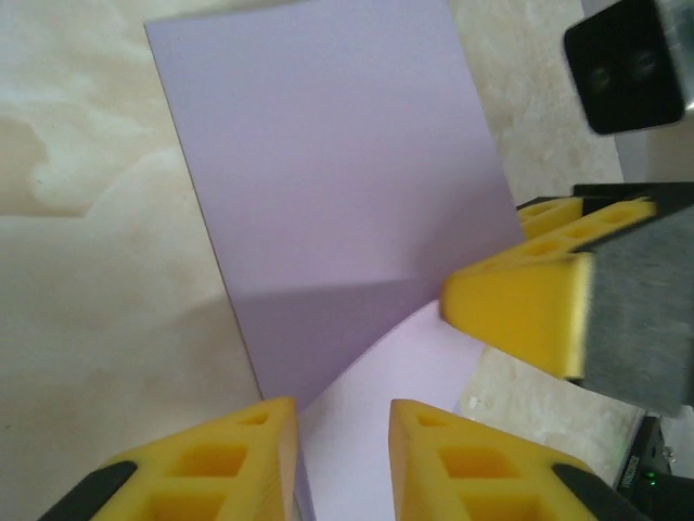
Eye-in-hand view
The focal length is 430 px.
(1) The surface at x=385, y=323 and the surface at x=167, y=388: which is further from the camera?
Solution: the surface at x=385, y=323
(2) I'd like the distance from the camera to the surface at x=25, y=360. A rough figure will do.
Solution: 9cm
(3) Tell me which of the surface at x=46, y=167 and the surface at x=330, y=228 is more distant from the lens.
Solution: the surface at x=330, y=228
